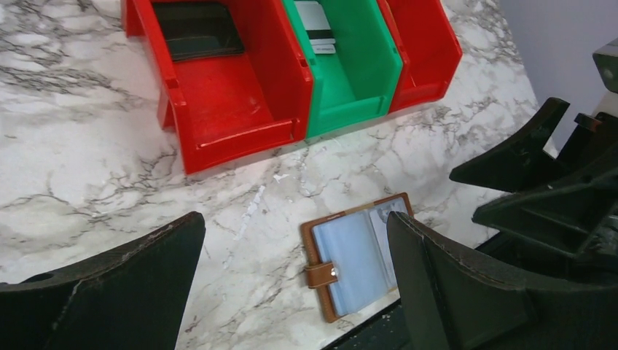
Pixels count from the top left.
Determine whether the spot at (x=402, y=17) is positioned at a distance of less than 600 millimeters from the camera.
Yes.
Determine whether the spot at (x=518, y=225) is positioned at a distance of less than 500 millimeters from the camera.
Yes.
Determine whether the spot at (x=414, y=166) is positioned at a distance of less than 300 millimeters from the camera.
No.
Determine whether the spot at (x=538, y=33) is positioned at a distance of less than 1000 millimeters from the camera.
Yes.
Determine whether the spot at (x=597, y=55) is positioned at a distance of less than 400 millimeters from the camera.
Yes.
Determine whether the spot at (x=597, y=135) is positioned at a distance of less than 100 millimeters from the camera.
No.
